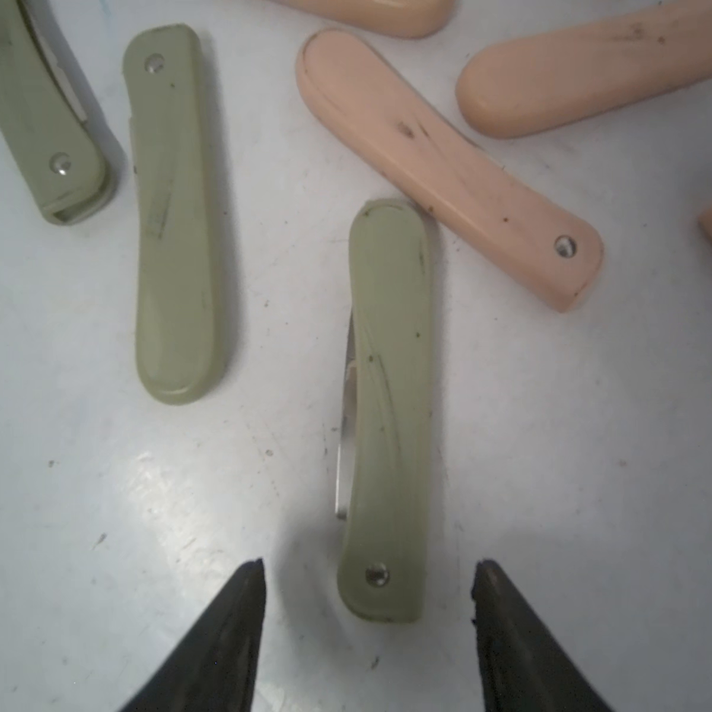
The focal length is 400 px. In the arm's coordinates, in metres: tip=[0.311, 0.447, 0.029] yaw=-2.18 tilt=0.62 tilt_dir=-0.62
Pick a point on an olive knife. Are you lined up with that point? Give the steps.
Olive knife: pixel (388, 406)
Spot straight below the gripper: (371, 582)
Error right in the image ~ 0.004 m
Error up in the image ~ 0.038 m
Image right, in the arm's axes = (cos(yaw), sin(yaw)) = (cos(-2.18), sin(-2.18)) = (-0.572, -0.820)
Image up, in the arm's axes = (-sin(yaw), cos(yaw)) = (0.820, -0.572)
Move = error right * image right + error up * image up = 0.004 * (-0.572, -0.820) + 0.038 * (0.820, -0.572) = (0.029, -0.025) m
Target = tip + move = (0.311, 0.447) + (0.029, -0.025) = (0.340, 0.422) m
Distance to move = sqrt(0.029**2 + (-0.025)**2) = 0.038 m
Lined up (within 0.02 m)? 0.038 >= 0.02, so no
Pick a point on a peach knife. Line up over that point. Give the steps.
Peach knife: pixel (449, 172)
Spot straight below the gripper: (371, 582)
Error right in the image ~ 0.020 m
Error up in the image ~ 0.096 m
Image right, in the arm's axes = (cos(yaw), sin(yaw)) = (cos(-2.18), sin(-2.18)) = (-0.572, -0.820)
Image up, in the arm's axes = (-sin(yaw), cos(yaw)) = (0.820, -0.572)
Move = error right * image right + error up * image up = 0.020 * (-0.572, -0.820) + 0.096 * (0.820, -0.572) = (0.067, -0.071) m
Target = tip + move = (0.311, 0.447) + (0.067, -0.071) = (0.378, 0.376) m
Distance to move = sqrt(0.067**2 + (-0.071)**2) = 0.098 m
Lined up before the move (within 0.02 m)? 0.098 >= 0.02, so no
